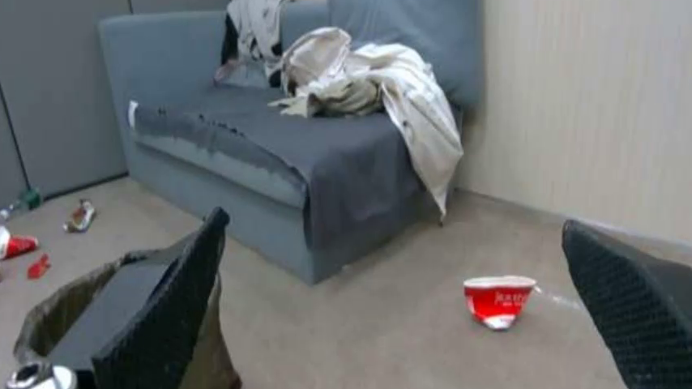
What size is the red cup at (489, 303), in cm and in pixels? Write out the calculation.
Actual size ≈ 12.6 cm
Edges: (468, 305), (526, 301)
Size in pixels = sqrt((526 - 468)^2 + (305 - 301)^2) = 58 px
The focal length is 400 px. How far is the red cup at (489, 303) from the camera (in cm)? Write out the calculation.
Depth = focal length * actual size / size in pixels = 400 * 12.6 / 58 = 86.9 cm
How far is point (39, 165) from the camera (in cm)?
169.3
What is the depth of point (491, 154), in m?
1.438
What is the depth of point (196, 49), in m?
1.861
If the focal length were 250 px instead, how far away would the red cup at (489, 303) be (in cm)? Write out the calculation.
Depth = focal length * actual size / size in pixels = 250 * 12.6 / 58 = 54.3 cm
